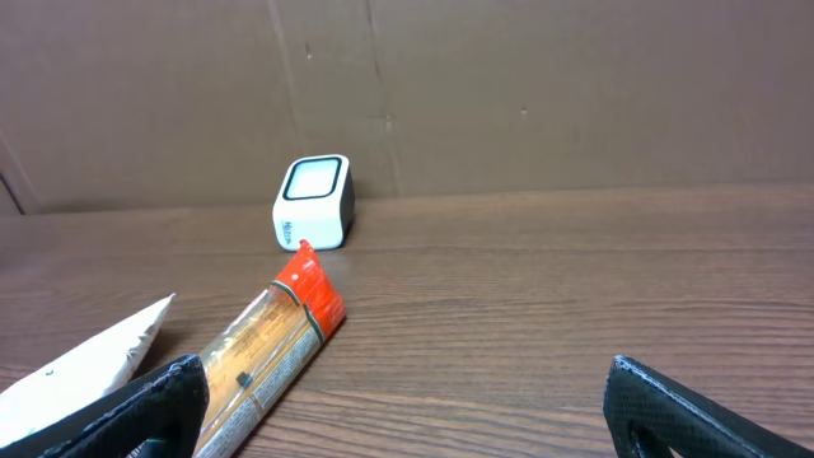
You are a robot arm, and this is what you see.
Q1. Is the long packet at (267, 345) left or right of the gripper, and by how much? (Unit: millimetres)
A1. 102 left

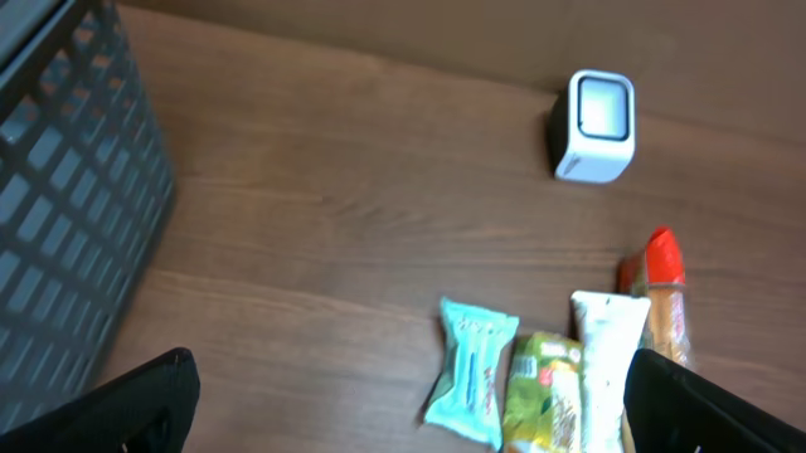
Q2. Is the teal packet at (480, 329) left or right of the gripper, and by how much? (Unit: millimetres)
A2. 76 right

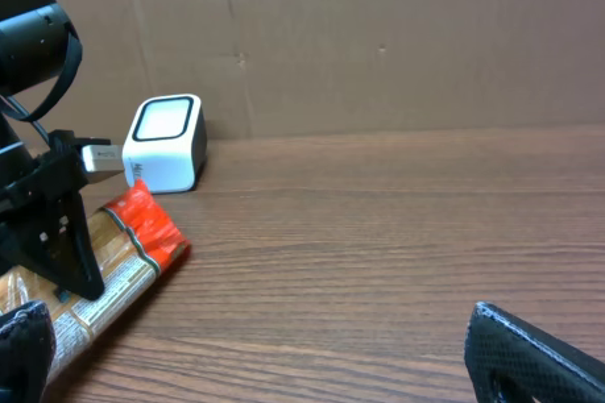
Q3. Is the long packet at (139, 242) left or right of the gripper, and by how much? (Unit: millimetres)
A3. 98 left

